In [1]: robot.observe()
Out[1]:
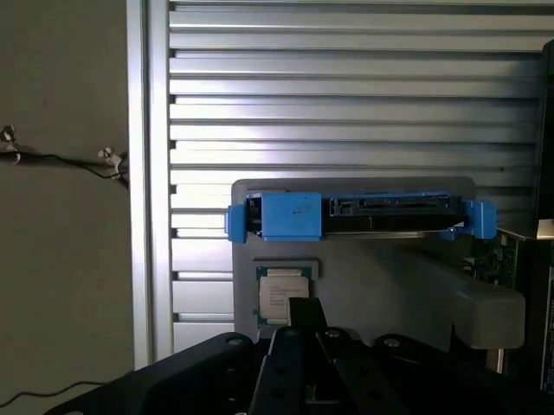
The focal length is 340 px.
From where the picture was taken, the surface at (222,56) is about 29.5 cm away.
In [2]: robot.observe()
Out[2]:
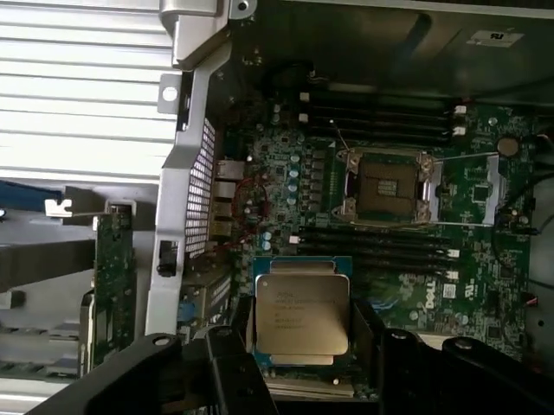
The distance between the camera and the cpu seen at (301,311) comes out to 13.8 cm.
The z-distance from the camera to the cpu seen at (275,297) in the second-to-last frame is 28.6 cm.
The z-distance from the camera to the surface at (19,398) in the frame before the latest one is 115.9 cm.
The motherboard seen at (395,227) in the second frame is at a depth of 33.4 cm.
